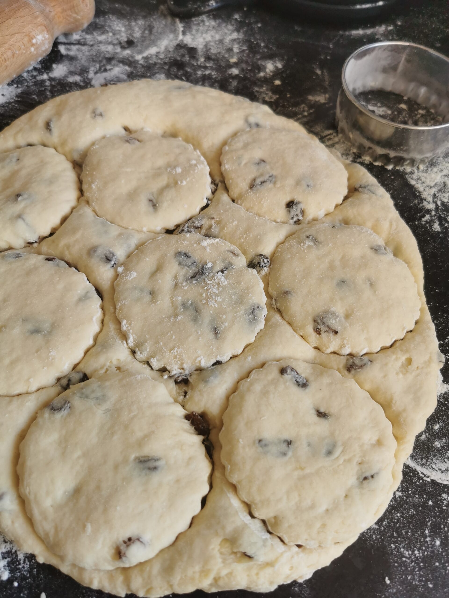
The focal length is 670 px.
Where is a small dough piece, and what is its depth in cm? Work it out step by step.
Pixel: (112, 471)
Opposite edges: (73, 563), (152, 379)
Size in the image = √((152 - 73)² + (563 - 379)²) = 200 px
Actual size ≈ 6.3 cm
Distance from the camera = focal length · actual size / size in the image = 670 · 6.3 / 200 = 21.1 cm
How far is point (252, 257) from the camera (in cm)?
25.4
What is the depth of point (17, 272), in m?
0.244
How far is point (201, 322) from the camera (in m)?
0.234
